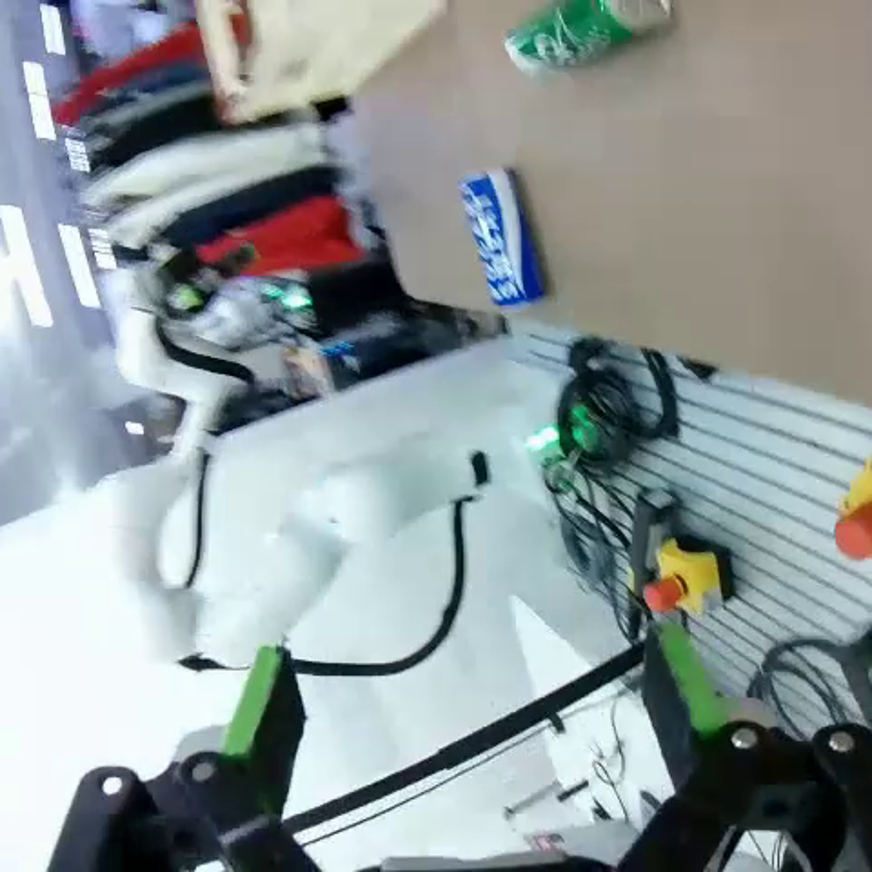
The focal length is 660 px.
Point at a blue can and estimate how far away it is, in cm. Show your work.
Position in the image: (496, 218)
Edges: (484, 171), (522, 304)
Apparent size = √((522 - 484)² + (304 - 171)²) = 138 px
True size ≈ 13.2 cm
Depth = focal length · true size / apparent size = 660 · 13.2 / 138 = 63.1 cm
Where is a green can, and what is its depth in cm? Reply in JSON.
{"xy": [573, 31], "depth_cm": 36.3}
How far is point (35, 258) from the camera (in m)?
4.466
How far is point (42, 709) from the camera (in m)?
1.638
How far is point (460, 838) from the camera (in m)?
1.957
